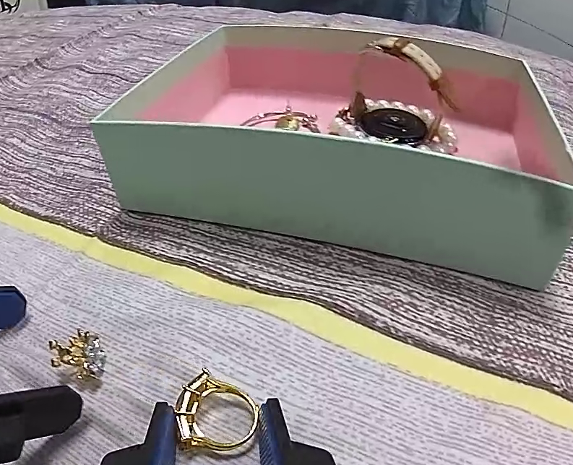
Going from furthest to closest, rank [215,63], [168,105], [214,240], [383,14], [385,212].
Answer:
[383,14] > [215,63] > [168,105] > [214,240] > [385,212]

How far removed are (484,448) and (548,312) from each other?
0.066 meters

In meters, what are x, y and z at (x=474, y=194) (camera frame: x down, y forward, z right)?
(-0.014, 0.142, 0.064)

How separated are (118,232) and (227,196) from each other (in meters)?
0.056

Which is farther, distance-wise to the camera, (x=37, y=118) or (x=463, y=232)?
(x=37, y=118)

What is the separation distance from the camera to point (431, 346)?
141 mm

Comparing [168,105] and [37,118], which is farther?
[37,118]

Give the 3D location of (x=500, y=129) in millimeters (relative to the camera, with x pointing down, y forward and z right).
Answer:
(-68, 254, 136)

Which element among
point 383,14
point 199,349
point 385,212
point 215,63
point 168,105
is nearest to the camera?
point 199,349

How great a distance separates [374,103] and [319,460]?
0.220 m

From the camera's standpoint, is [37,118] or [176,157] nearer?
[176,157]

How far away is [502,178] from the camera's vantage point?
13.4cm

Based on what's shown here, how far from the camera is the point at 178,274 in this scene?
168 millimetres

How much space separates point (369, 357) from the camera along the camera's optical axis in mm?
138

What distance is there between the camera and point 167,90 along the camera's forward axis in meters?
0.224

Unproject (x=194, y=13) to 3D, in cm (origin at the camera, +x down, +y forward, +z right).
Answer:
(-26.3, 47.2, -9.7)

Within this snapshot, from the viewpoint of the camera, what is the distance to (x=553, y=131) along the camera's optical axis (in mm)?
164

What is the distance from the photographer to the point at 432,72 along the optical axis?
0.205 meters

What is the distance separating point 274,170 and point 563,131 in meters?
0.216

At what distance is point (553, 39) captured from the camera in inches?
40.89

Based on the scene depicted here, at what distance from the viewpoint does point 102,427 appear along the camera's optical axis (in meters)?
0.116

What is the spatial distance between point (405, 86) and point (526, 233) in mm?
151

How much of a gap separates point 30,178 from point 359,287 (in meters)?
0.196
